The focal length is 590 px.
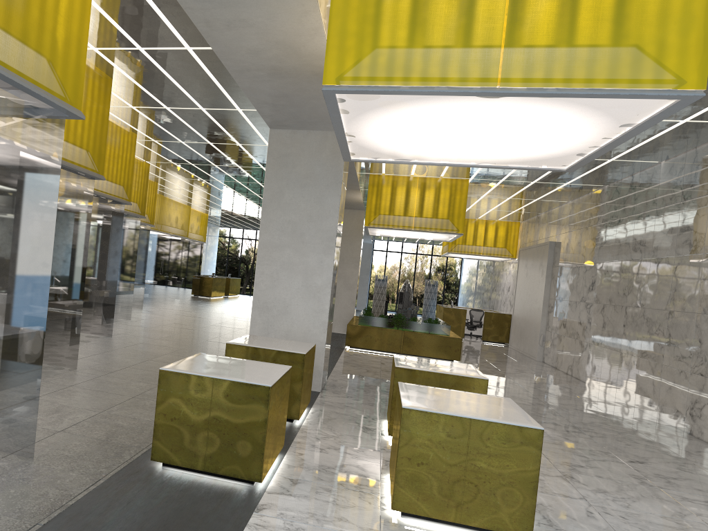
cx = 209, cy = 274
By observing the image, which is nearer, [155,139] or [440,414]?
[440,414]

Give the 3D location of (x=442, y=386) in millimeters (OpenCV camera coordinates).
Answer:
(3382, 1629, 8608)

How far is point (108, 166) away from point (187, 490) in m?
10.9

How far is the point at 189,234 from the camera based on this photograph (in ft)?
126

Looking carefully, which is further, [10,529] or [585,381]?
[585,381]

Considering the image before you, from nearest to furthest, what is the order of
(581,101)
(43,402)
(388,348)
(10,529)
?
(10,529)
(581,101)
(43,402)
(388,348)

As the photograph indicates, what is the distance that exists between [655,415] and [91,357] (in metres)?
12.7

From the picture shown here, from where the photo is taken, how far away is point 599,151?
6.82 m

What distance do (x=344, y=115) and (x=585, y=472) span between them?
618cm

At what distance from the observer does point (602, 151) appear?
6801 mm

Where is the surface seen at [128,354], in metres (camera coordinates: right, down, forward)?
(-2.00, 1.94, 14.37)

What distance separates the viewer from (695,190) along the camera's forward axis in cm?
1238

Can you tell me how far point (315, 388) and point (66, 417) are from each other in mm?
5666

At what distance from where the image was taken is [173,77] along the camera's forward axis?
11402 millimetres

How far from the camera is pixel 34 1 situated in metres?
5.61

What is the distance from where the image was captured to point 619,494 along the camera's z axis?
24.6ft

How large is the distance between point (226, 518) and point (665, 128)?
38.2ft

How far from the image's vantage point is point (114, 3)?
8.33 m

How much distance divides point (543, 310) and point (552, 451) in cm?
1494

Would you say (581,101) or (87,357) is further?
(87,357)

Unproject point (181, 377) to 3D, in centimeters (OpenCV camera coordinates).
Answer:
(-33, 115, 658)

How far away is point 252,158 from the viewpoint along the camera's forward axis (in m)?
18.9

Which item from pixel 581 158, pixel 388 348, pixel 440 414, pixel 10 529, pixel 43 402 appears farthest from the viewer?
pixel 388 348
